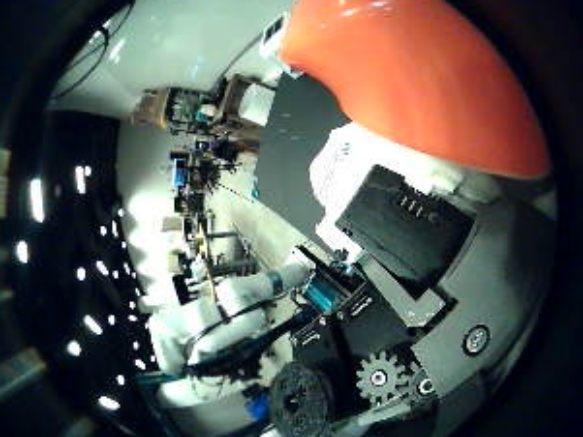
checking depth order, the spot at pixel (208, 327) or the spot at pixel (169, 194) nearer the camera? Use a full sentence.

Of the spot at pixel (208, 327) and the spot at pixel (169, 194), nearest the camera position is the spot at pixel (208, 327).

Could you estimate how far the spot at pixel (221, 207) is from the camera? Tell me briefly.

The spot at pixel (221, 207) sits 11.4 feet from the camera.

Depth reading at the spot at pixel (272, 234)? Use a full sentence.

The spot at pixel (272, 234) lies at roughly 6.3 feet from the camera.

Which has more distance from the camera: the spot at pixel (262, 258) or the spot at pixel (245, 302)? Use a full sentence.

Out of the spot at pixel (245, 302) and the spot at pixel (262, 258), the one further from the camera is the spot at pixel (262, 258).

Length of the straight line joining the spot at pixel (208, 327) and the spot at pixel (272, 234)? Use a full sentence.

A string stretched from the spot at pixel (208, 327) to the spot at pixel (272, 234) would measure 5.4 feet.

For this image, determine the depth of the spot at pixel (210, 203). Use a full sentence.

The range from the camera to the spot at pixel (210, 203) is 14.5 feet.

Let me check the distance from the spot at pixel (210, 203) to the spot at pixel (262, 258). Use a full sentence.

The real-world distance between the spot at pixel (210, 203) and the spot at pixel (262, 258) is approximately 11.0 feet.

